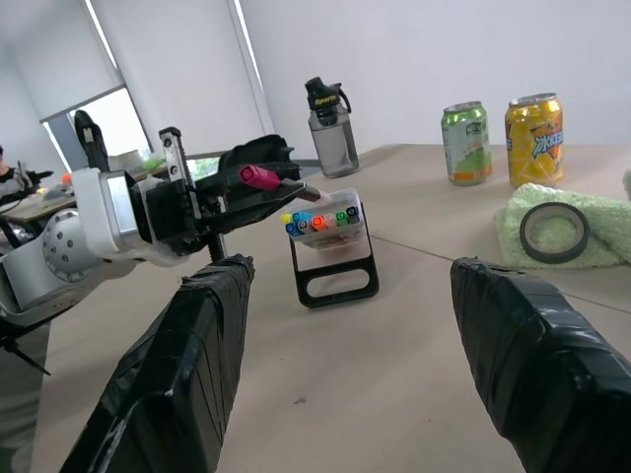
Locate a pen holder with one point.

(332, 253)

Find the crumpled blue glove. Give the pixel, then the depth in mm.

no crumpled blue glove visible

